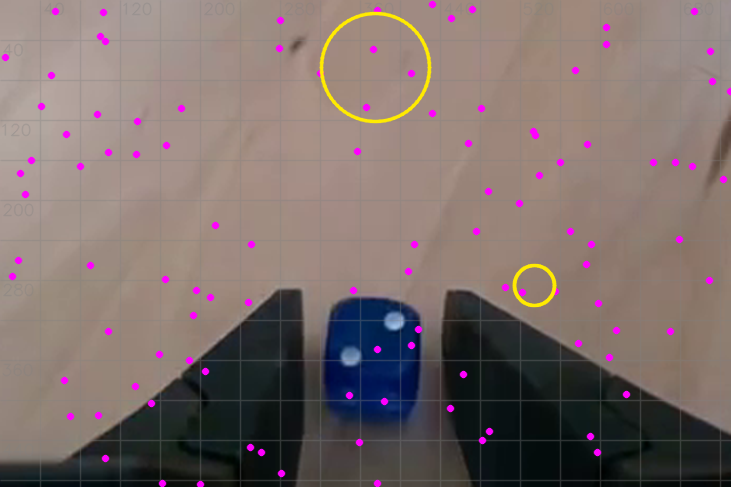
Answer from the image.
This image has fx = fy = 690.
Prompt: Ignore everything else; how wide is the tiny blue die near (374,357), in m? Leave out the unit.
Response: 0.013

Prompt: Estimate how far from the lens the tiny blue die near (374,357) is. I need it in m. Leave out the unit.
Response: 0.097

